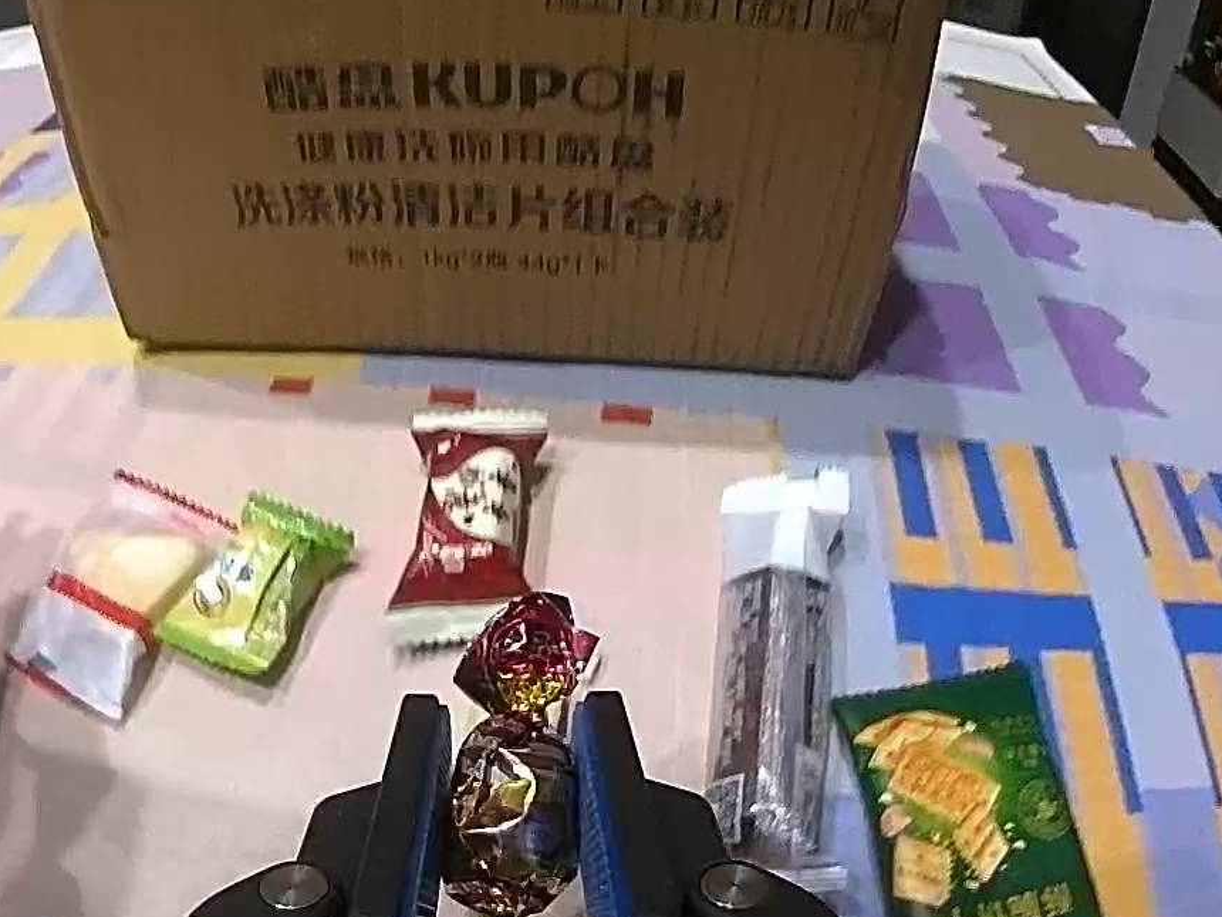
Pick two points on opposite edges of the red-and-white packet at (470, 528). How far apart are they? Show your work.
Physical size ~ 2.5 cm
Endpoints: (418, 522), (527, 536)
Size in pixels = sqrt((527 - 418)**2 + (536 - 522)**2) = 110 px
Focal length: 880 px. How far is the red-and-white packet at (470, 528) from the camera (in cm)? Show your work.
Distance = focal length * physical size / size in pixels = 880 * 2.5 / 110 = 20.0 cm
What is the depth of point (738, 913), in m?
0.070
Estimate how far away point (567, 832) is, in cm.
10.1
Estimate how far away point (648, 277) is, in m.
0.233
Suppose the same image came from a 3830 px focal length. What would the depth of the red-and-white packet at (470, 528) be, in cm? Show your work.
Distance = focal length * physical size / size in pixels = 3830 * 2.5 / 110 = 87.0 cm
